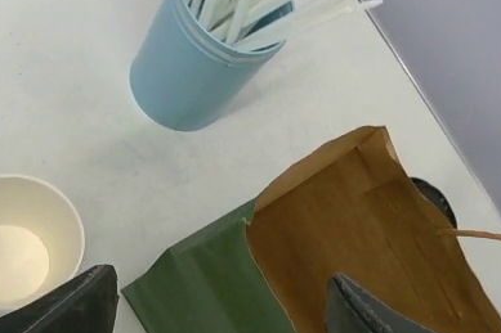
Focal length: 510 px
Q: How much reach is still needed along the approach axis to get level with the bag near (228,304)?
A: 6.4 cm
